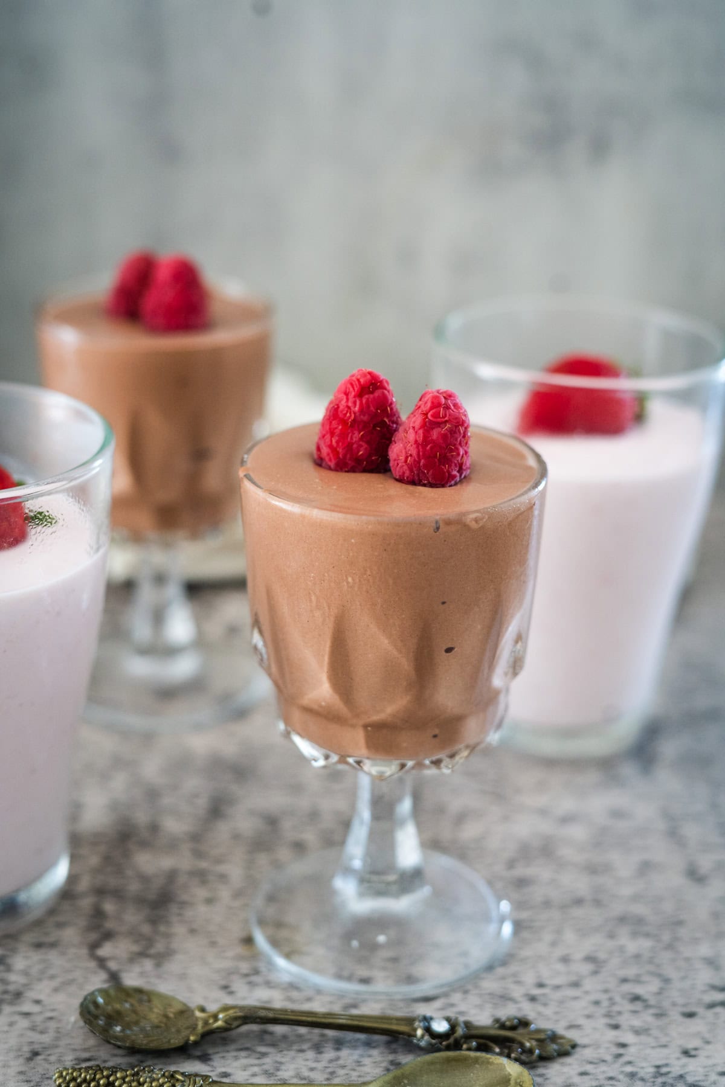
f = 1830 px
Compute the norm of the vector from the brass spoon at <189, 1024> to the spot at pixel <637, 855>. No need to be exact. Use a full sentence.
The spot at pixel <637, 855> lies at a distance from the brass spoon at <189, 1024> of about 15 centimetres.

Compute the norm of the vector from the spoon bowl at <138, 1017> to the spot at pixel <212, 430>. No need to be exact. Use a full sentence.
The spot at pixel <212, 430> lies at a distance from the spoon bowl at <138, 1017> of about 21 centimetres.

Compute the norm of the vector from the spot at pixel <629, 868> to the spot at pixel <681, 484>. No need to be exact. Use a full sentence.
The spot at pixel <681, 484> lies at a distance from the spot at pixel <629, 868> of about 11 centimetres.

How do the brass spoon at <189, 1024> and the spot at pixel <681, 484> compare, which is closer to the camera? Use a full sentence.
Comparing the brass spoon at <189, 1024> with the spot at pixel <681, 484>, the nearer to the camera is the brass spoon at <189, 1024>.

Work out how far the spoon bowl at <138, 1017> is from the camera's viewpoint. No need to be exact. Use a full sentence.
Relative to the camera, the spoon bowl at <138, 1017> sits at a depth of 44 centimetres.

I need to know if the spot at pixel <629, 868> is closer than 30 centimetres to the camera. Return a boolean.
False

